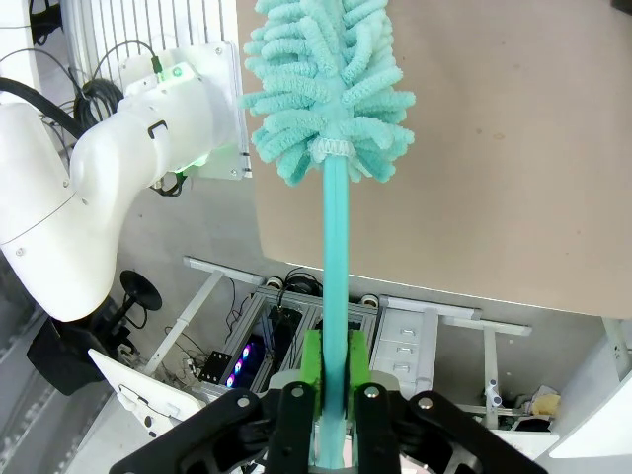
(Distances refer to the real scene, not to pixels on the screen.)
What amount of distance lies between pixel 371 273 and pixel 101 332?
1.885 metres

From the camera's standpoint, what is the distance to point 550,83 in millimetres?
263

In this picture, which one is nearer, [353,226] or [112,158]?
[112,158]

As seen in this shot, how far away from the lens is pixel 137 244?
1891 millimetres

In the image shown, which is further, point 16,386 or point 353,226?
point 16,386

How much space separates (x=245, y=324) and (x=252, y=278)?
23.7 cm

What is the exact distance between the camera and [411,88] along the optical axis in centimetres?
32.4

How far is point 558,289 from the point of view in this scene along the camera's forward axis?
0.389 metres

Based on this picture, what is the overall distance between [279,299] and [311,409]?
1.484 metres

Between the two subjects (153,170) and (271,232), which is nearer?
(153,170)

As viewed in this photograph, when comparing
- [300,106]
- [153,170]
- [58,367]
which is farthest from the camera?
[58,367]

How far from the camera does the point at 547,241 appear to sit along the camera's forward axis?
36.0cm

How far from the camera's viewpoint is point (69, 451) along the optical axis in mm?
2267

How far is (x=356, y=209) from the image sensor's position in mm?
437

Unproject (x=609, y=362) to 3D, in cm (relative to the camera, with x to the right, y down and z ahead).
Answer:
(128.4, 49.1, 108.8)

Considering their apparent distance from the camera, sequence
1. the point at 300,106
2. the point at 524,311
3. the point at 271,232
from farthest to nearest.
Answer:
the point at 524,311, the point at 271,232, the point at 300,106

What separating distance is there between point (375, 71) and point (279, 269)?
4.811ft

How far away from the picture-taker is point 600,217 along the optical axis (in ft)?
1.025

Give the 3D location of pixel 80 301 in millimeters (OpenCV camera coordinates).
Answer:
(-242, 58, 331)

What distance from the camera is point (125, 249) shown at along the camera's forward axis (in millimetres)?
1977

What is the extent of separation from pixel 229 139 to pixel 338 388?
0.473 m

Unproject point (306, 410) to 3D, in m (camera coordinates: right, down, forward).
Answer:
(0.000, 0.046, 0.096)

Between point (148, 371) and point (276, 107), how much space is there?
1.365m
